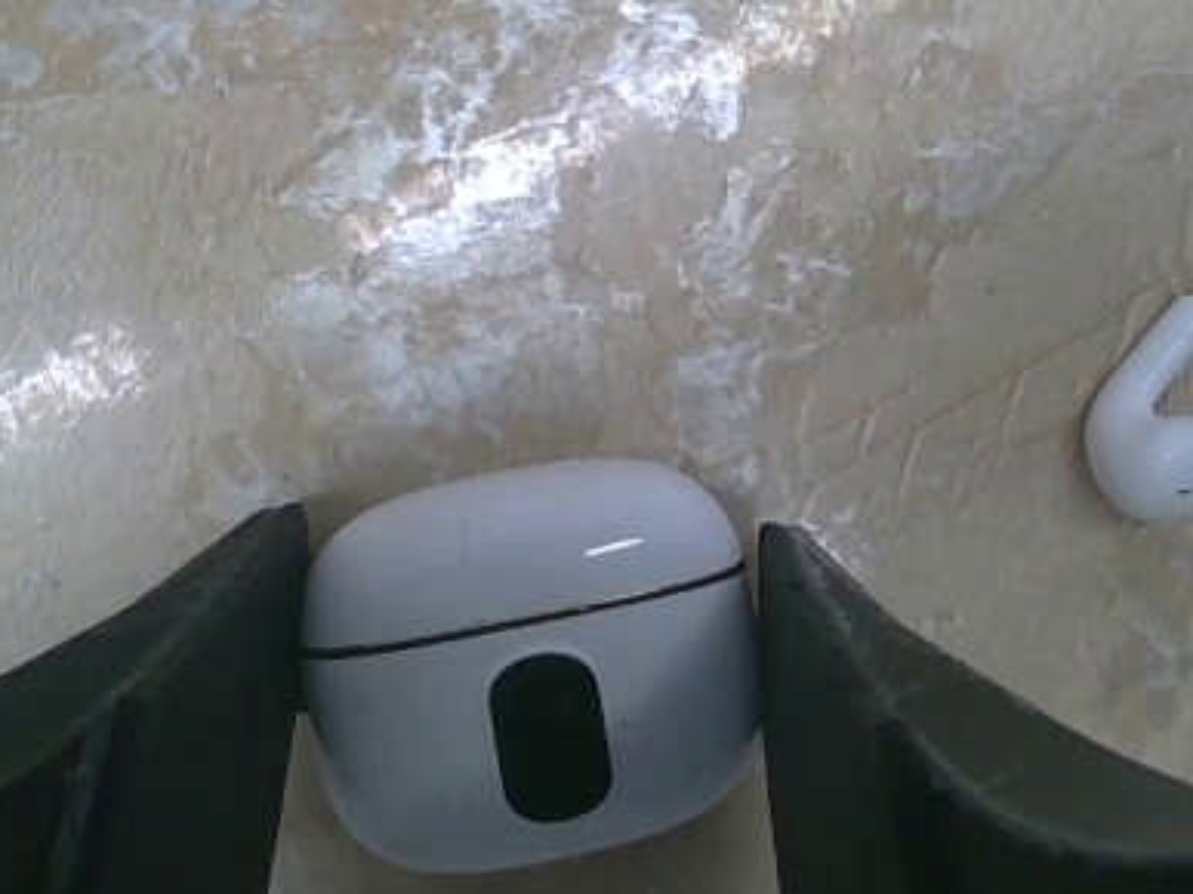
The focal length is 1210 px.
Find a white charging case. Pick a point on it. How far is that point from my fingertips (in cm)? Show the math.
Where the fingertips would meet: at (532, 553), depth ≈ 14.8 cm
White charging case: at (528, 636), depth ≈ 13.2 cm
Ahead = object depth − fingertip depth = 13.2 − 14.8 = -1.6 cm
Right of the fingertips ≈ 0.0 cm
Down from the fingertips ≈ 0.6 cm
Straight-line distance = √(ahead² + right² + down²) = √((-1.6)² + 0.0² + 0.6²) = 1.7 cm
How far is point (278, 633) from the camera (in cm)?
12.5
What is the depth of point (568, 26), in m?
0.16
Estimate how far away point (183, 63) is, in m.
0.15
